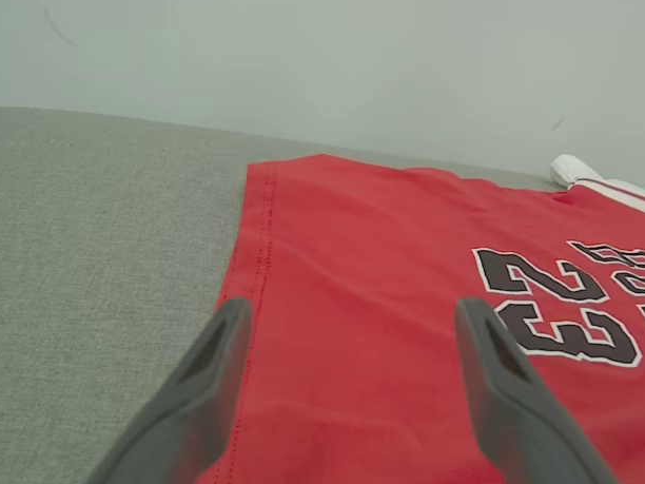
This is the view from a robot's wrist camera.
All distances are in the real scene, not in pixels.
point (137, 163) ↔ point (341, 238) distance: 16 centimeters.
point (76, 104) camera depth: 59 centimeters.
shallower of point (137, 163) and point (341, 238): Point (341, 238).
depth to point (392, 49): 56 centimeters.
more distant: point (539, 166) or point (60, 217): Point (539, 166).
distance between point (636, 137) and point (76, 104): 67 centimeters.
